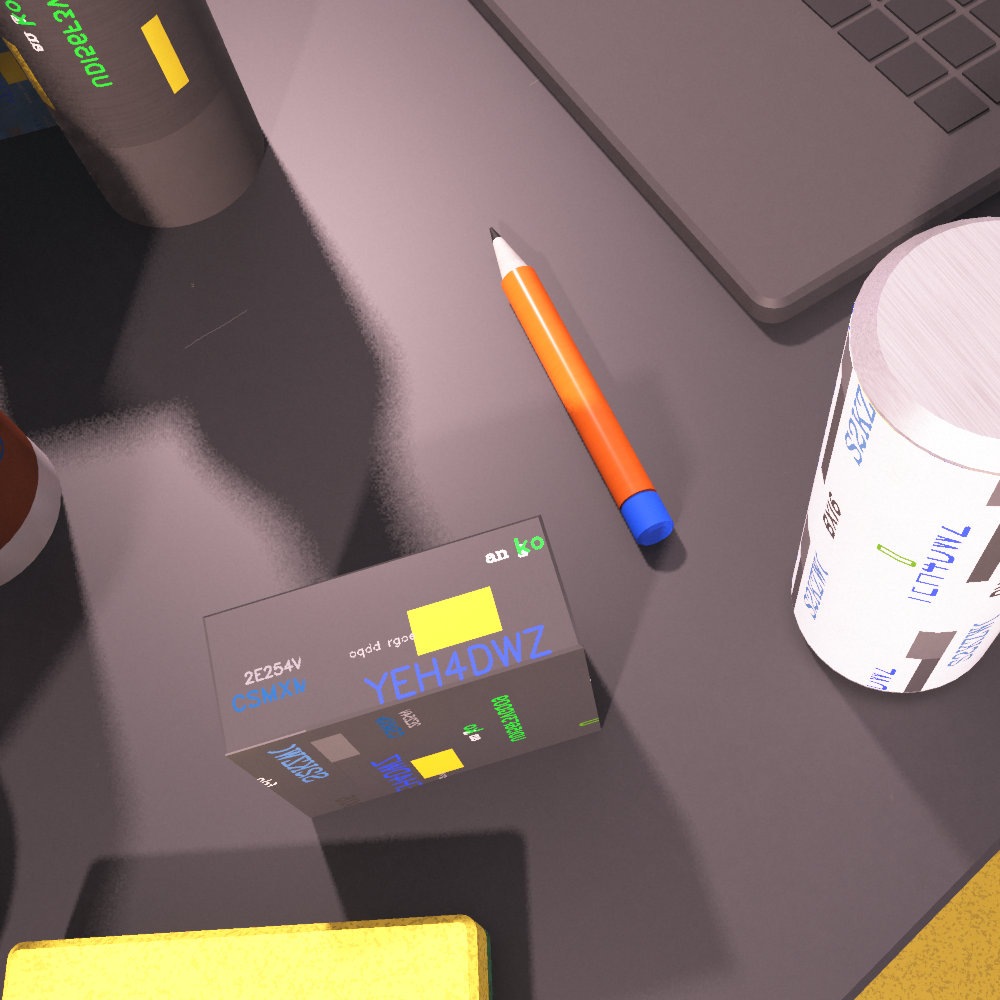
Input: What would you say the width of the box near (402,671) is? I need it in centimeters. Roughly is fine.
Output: 8
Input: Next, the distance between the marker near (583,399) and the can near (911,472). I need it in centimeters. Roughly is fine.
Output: 15
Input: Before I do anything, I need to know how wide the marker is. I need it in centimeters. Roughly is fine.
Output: 1
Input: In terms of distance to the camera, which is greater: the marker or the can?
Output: marker
